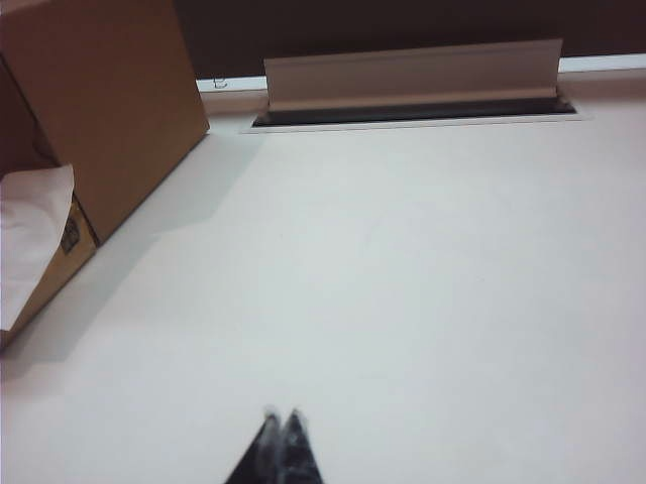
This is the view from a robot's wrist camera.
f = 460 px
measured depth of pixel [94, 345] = 29.3 centimeters
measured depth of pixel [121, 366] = 27.6 centimeters
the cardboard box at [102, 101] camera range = 37.8 centimeters
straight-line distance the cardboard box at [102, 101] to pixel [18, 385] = 22.7 centimeters
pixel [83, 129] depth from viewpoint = 35.9 centimeters
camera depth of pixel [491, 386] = 24.1 centimeters
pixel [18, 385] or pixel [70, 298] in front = pixel [18, 385]
